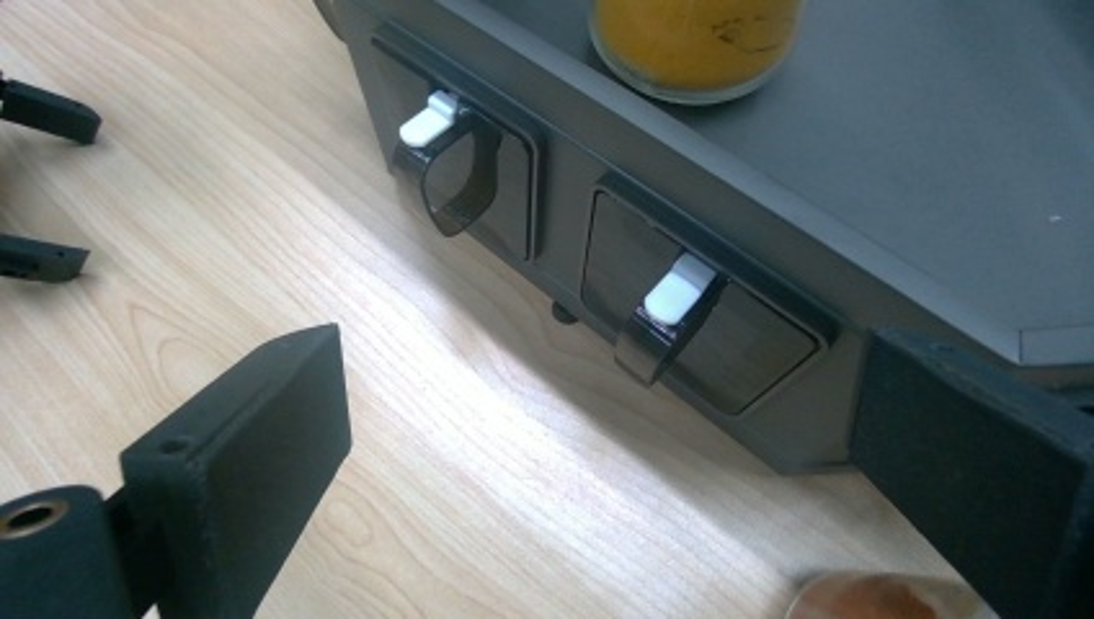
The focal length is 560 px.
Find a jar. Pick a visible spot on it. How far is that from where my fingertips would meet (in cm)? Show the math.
Where the fingertips would meet: pixel (589, 352), depth ≈ 11.2 cm
Jar: pixel (692, 50), depth ≈ 15.3 cm
Ahead = object depth − fingertip depth = 15.3 − 11.2 = 4.1 cm
Right of the fingertips ≈ 3.2 cm
Down from the fingertips ≈ -8.0 cm
Total distance = √(ahead² + right² + down²) = √(4.1² + 3.2² + (-8.0)²) = 9.5 cm
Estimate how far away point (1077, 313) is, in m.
0.145
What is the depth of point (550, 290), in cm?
25.8
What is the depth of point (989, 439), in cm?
6.9
